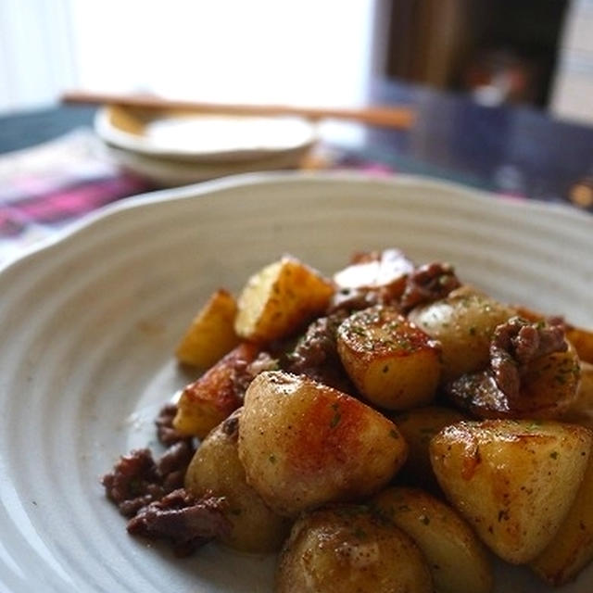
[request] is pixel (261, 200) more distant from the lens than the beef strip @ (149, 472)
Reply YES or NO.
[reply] YES
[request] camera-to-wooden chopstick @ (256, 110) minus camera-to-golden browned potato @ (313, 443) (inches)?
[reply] About 11.4 in
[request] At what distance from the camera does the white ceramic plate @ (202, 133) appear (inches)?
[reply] About 24.5 in
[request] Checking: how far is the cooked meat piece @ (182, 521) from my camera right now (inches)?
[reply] About 14.3 in
